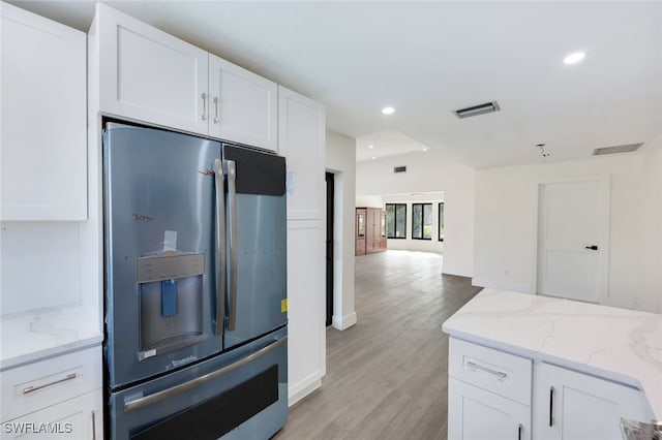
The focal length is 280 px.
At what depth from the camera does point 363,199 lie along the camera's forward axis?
1108 cm

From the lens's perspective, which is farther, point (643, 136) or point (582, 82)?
point (643, 136)

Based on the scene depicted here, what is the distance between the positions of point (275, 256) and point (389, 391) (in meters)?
1.55

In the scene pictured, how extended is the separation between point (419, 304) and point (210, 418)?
3804 mm

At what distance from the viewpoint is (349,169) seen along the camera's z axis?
11.7ft

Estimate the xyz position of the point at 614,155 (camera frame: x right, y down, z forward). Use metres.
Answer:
(4.48, -1.02, 4.40)

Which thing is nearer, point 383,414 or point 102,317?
point 102,317

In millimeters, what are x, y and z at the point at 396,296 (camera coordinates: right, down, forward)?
(1184, 1390, 5035)

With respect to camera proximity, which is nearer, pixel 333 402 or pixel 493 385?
pixel 493 385

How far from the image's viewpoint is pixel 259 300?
1676 mm

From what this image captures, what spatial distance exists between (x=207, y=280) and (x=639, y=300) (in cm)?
587

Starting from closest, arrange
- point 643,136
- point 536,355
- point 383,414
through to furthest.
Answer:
point 536,355
point 383,414
point 643,136

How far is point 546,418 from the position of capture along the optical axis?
1.12 meters

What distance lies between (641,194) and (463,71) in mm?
4511

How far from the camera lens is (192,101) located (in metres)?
1.49

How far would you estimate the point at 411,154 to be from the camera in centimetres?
733

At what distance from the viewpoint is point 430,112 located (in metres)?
2.70

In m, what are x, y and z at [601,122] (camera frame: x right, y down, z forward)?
(2.84, -1.03, 2.93)

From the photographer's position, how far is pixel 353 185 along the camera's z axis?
3.65 m

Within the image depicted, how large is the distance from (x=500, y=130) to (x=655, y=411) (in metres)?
3.14

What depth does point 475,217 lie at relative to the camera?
5.92 metres

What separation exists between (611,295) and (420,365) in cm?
413

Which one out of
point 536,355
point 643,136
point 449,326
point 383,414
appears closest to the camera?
point 536,355
